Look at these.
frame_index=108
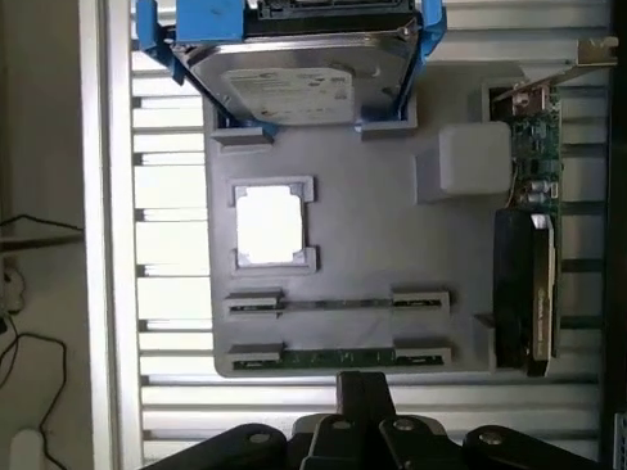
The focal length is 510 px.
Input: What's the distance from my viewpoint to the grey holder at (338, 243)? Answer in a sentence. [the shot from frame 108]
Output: Measured from the camera, the grey holder at (338, 243) is 34.5 centimeters away.
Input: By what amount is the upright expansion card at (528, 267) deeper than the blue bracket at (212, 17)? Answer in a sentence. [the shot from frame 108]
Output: Along the depth axis, the upright expansion card at (528, 267) lies beyond the blue bracket at (212, 17) by 7.9 centimeters.
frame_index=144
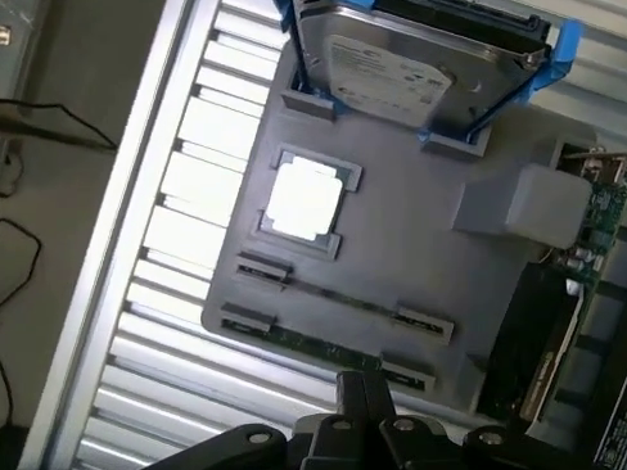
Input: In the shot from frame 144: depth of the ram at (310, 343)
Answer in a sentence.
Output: Seen from the camera, the ram at (310, 343) lies at a depth of 33.1 centimeters.
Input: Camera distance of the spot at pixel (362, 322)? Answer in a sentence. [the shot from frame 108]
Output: The spot at pixel (362, 322) appears at a camera distance of 34.5 centimeters.
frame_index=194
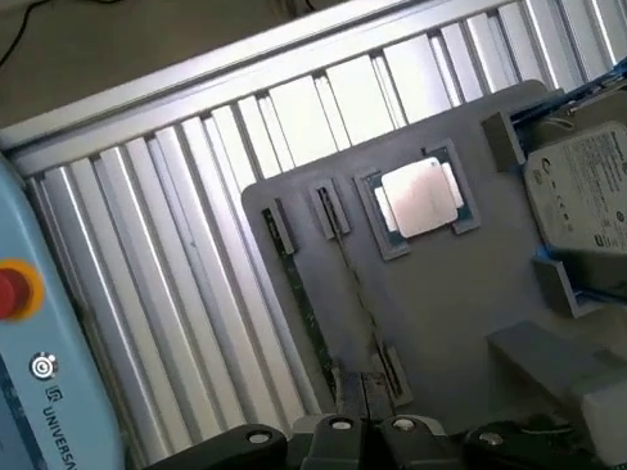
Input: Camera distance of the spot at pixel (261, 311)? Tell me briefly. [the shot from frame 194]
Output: The depth of the spot at pixel (261, 311) is 34.0 centimeters.
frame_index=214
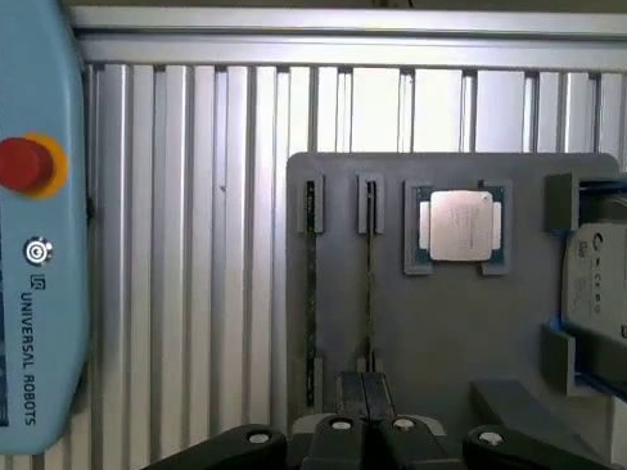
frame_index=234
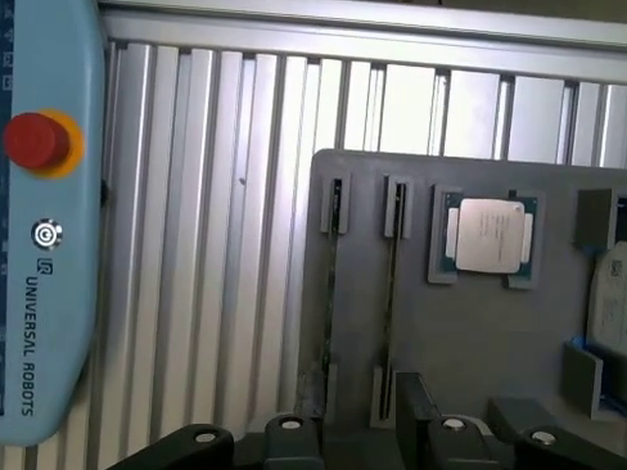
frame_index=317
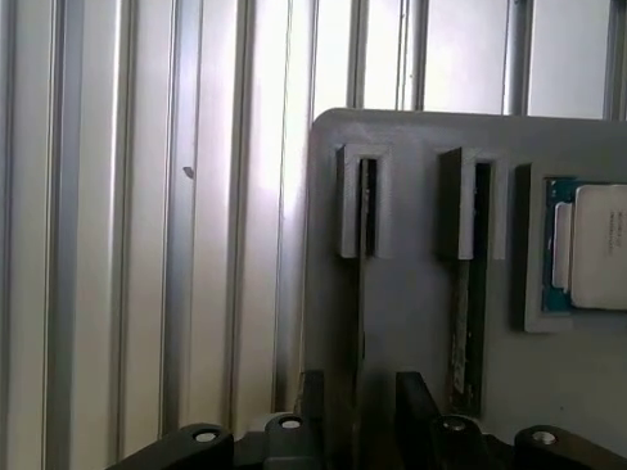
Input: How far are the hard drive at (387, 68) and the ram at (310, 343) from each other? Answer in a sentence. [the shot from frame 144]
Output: From the hard drive at (387, 68) to the ram at (310, 343) it is 18.1 centimeters.
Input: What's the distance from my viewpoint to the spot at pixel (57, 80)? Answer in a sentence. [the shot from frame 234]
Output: Along the camera's viewing axis, the spot at pixel (57, 80) is 27.5 centimeters out.
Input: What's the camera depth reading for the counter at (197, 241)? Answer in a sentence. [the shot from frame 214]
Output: The camera's distance to the counter at (197, 241) comes out to 33.5 centimeters.
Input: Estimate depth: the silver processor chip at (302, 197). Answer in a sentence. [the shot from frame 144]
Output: The distance from the camera to the silver processor chip at (302, 197) is 32.7 centimeters.
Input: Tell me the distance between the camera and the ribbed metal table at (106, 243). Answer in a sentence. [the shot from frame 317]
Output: Measured from the camera, the ribbed metal table at (106, 243) is 18.0 centimeters away.
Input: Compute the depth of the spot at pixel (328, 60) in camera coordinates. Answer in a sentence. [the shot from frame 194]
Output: The spot at pixel (328, 60) is at a depth of 33.1 centimeters.
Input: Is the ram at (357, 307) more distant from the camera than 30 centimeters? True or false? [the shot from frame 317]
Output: false
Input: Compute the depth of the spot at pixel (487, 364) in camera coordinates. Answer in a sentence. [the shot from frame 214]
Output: Looking through the camera, the spot at pixel (487, 364) is about 31.9 centimeters away.
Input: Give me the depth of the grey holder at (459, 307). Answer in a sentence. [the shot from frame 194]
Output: The range from the camera to the grey holder at (459, 307) is 32.4 centimeters.
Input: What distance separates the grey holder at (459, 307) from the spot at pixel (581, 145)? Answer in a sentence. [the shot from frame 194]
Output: The real-world distance between the grey holder at (459, 307) and the spot at pixel (581, 145) is approximately 13.1 centimeters.
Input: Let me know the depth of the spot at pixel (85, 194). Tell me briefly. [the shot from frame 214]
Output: The spot at pixel (85, 194) sits 30.1 centimeters from the camera.
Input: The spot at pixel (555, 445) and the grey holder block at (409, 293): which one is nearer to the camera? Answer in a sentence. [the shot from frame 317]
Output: Comparing how far the spot at pixel (555, 445) and the grey holder block at (409, 293) are from the camera, the nearer is the spot at pixel (555, 445).
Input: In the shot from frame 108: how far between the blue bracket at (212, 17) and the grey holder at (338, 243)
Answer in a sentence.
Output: The distance from the blue bracket at (212, 17) to the grey holder at (338, 243) is 18.5 centimeters.
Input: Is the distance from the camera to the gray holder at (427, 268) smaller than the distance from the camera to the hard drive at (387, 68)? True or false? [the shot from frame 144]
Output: false
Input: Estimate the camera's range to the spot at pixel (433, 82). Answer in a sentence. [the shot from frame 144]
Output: Seen from the camera, the spot at pixel (433, 82) lies at a depth of 23.2 centimeters.
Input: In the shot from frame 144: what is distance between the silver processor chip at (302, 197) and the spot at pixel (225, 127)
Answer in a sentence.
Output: The straight-line distance between the silver processor chip at (302, 197) and the spot at pixel (225, 127) is 7.7 centimeters.
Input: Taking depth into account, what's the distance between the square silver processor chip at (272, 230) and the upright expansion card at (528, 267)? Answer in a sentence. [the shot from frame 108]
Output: Between the square silver processor chip at (272, 230) and the upright expansion card at (528, 267), the distance is 15.9 centimeters.
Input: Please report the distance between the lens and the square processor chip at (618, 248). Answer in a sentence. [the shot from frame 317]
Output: The photo places the square processor chip at (618, 248) at a depth of 16.8 centimeters.
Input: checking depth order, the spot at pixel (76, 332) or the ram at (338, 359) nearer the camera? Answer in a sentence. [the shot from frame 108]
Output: Weighing the spot at pixel (76, 332) against the ram at (338, 359) for camera distance, the nearer is the ram at (338, 359).
